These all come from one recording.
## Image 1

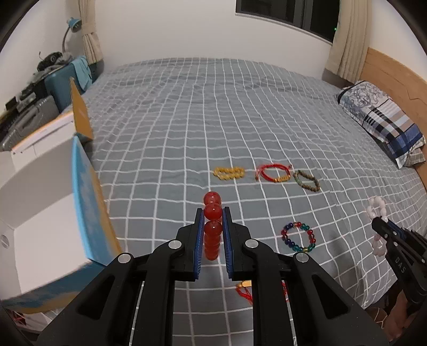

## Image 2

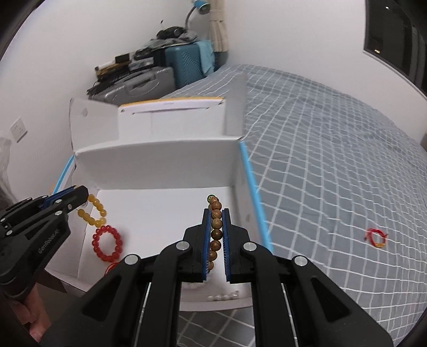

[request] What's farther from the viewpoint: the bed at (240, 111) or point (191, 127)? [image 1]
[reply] bed at (240, 111)
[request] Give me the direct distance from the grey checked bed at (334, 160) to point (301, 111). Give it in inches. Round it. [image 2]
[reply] 13
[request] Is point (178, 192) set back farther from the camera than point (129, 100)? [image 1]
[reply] no
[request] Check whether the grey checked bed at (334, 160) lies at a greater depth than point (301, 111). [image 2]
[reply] no
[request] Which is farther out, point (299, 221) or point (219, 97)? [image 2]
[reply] point (219, 97)
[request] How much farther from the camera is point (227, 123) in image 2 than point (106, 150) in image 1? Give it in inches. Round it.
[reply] 4
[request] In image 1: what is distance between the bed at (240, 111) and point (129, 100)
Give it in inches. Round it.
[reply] 18
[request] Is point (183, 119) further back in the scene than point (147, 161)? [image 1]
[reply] yes
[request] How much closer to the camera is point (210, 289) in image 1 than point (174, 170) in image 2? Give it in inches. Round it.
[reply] 4
